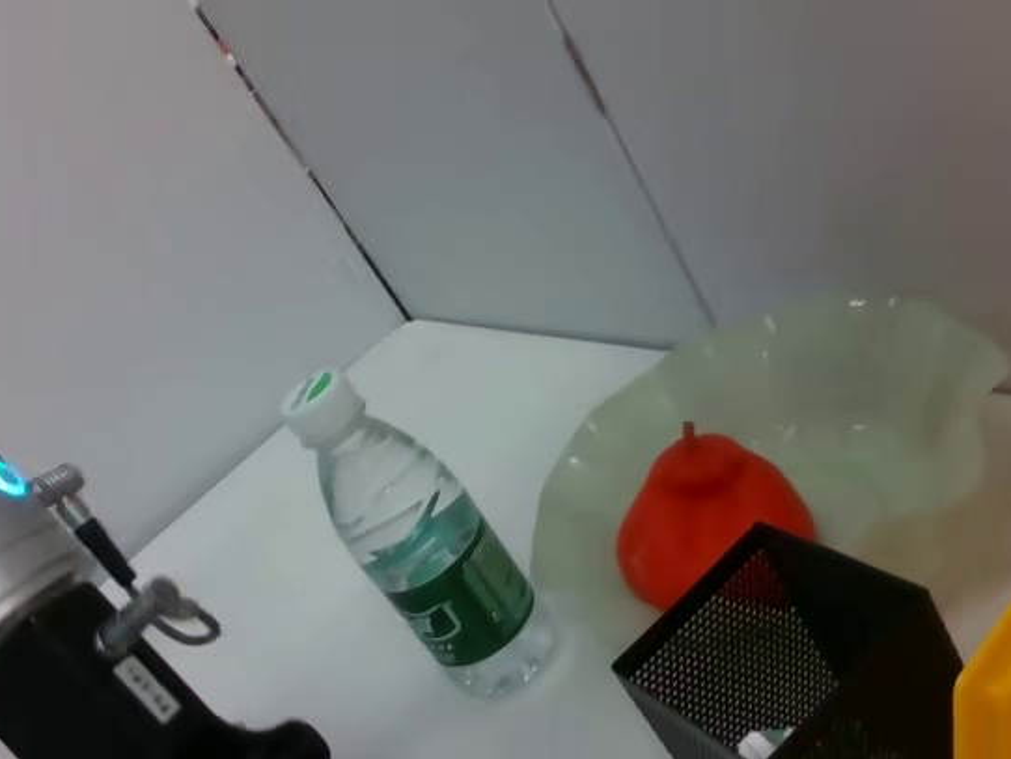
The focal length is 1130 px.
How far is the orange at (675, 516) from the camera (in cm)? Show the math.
True size ≈ 7.8 cm
Edges: (618, 544), (778, 468)
Size in the image = √((778 - 618)² + (544 - 468)²) = 177 px
Depth = focal length · true size / size in the image = 1130 · 7.8 / 177 = 49.8 cm
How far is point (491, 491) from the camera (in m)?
0.704
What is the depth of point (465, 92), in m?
0.690
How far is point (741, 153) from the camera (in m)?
0.550
